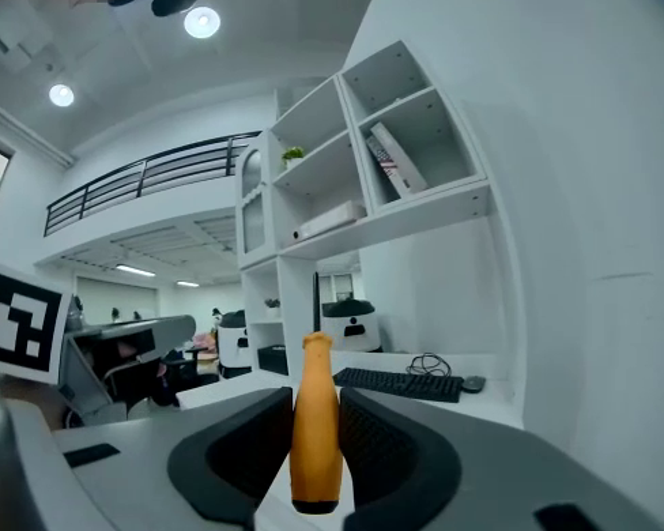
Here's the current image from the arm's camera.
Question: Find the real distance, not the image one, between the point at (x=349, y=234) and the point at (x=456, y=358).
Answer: ~538 mm

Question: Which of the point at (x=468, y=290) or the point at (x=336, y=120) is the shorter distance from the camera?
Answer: the point at (x=468, y=290)

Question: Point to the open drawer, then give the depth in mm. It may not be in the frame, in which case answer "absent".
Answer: absent

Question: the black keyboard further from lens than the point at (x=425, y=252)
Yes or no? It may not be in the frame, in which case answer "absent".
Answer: no

